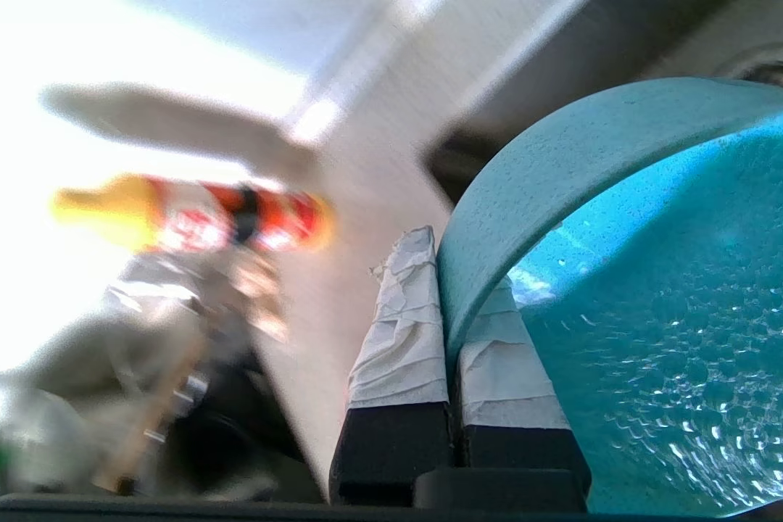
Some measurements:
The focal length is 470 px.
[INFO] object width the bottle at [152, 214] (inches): 2.0
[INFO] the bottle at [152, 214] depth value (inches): 12.4
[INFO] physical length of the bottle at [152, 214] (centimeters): 23.0
